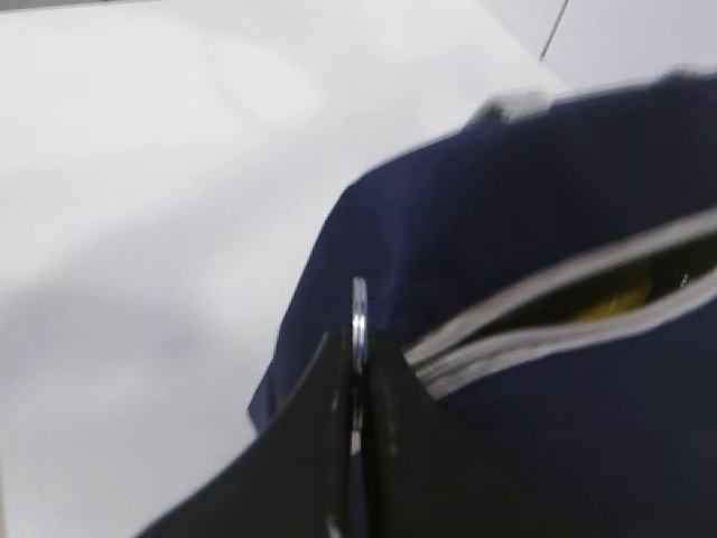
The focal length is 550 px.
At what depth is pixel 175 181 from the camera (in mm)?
470

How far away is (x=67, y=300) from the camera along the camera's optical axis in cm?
37.8

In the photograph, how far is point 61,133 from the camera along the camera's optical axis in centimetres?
48.8

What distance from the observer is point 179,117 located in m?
0.528

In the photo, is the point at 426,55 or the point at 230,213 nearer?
the point at 230,213

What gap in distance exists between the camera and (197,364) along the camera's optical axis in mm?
363

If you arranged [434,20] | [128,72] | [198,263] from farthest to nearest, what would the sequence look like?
[434,20] → [128,72] → [198,263]

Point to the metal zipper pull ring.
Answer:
(359, 315)

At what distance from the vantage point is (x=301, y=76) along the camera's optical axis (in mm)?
612

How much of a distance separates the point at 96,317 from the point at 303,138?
0.256 m

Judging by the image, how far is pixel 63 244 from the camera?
1.343ft

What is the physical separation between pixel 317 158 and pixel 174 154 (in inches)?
5.06

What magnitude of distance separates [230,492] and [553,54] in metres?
0.665

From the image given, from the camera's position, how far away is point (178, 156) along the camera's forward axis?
0.492 metres

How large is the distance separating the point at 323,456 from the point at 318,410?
12 mm

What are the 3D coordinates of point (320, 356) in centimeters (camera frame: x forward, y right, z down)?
(10.2, -0.7, 2.0)

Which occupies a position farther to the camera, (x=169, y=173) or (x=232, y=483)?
(x=169, y=173)

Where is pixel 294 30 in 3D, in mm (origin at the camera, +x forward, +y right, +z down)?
(677, -82, -267)
